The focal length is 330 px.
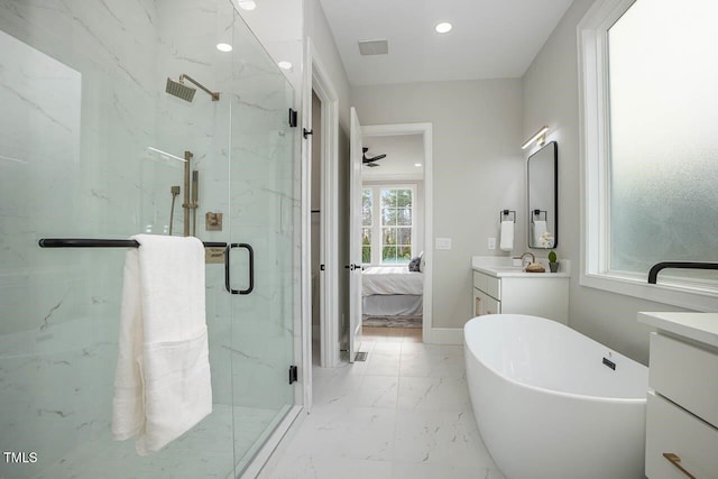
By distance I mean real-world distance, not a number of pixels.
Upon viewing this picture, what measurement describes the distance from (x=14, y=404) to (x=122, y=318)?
1.47ft

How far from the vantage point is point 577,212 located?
2.28 meters

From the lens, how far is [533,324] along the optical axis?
2.16 metres

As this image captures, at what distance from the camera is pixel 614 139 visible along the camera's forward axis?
2008 millimetres

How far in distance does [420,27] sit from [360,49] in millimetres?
553

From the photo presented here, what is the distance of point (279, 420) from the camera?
1.78 metres

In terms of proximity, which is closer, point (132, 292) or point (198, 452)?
point (132, 292)

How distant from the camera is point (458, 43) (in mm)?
2814

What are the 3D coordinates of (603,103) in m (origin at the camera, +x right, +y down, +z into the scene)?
(1.56, -0.87, 2.10)

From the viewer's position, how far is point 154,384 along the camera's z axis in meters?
0.87

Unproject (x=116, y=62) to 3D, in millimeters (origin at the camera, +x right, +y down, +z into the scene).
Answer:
(-1051, -767, 1420)

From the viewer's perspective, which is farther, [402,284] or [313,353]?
[402,284]

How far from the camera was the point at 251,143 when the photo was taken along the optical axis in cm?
171

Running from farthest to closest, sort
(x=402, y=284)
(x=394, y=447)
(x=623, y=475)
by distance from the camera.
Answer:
(x=402, y=284) → (x=394, y=447) → (x=623, y=475)

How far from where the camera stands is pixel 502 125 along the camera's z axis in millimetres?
3391

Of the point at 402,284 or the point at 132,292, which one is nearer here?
the point at 132,292

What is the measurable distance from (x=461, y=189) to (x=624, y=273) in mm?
1774

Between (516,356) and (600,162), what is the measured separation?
4.44 ft

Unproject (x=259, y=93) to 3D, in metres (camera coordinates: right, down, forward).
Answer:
(-0.54, -0.79, 1.78)

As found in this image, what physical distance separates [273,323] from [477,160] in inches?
105

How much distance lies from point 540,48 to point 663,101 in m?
1.63

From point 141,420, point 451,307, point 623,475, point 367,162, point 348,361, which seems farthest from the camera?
point 367,162

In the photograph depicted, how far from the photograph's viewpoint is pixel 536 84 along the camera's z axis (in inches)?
118
